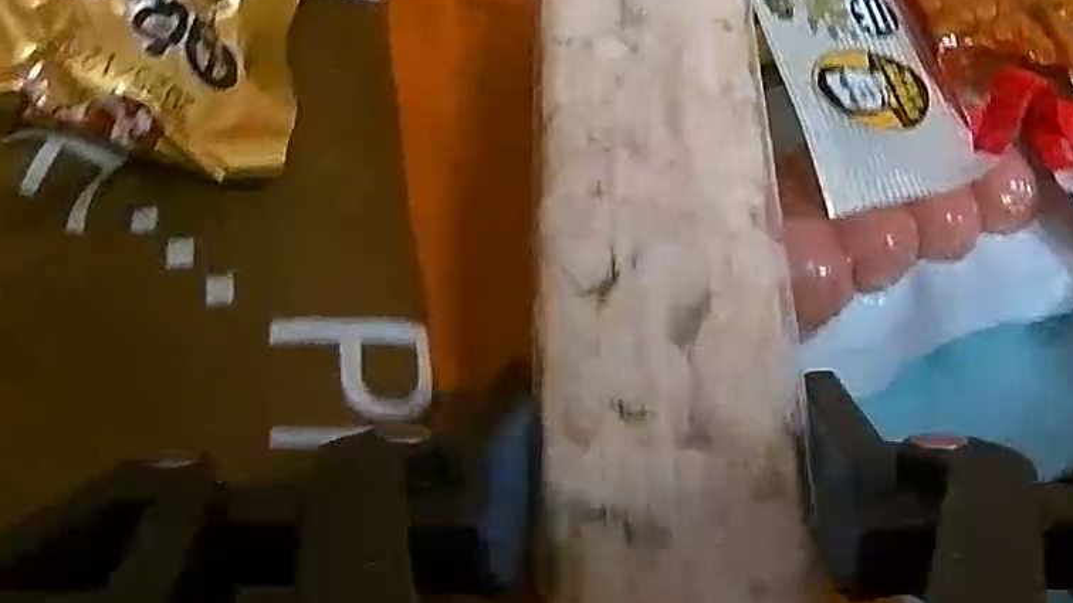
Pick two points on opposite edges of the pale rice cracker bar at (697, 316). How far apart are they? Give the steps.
True size ≈ 3.4 cm
Edges: (534, 327), (792, 311)
Size in the image = sqrt((792 - 534)^2 + (327 - 311)^2) = 258 px
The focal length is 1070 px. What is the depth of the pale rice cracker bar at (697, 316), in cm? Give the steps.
Distance = focal length * true size / size in the image = 1070 * 3.4 / 258 = 14.1 cm
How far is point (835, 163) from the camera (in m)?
0.179
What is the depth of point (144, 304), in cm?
14.4
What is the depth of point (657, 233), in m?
0.144
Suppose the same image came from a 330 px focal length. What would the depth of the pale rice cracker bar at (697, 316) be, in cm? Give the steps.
Distance = focal length * true size / size in the image = 330 * 3.4 / 258 = 4.3 cm
